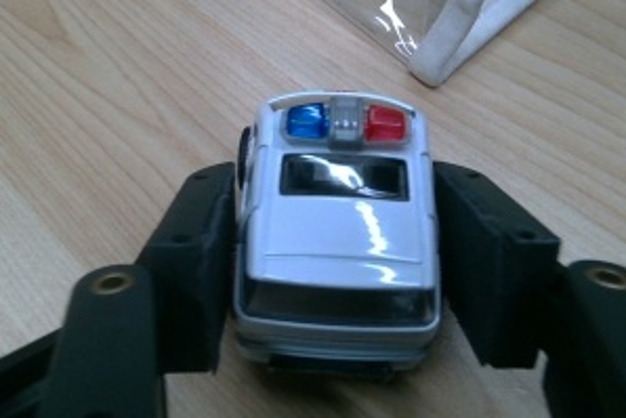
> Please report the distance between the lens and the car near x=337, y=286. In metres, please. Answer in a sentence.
The car near x=337, y=286 appears at a camera distance of 0.070 m.
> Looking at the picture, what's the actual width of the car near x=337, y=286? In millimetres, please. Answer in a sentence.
The car near x=337, y=286 has a width of 32 mm.
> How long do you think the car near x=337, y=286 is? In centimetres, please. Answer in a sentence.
The actual length of the car near x=337, y=286 is close to 5.1 cm.
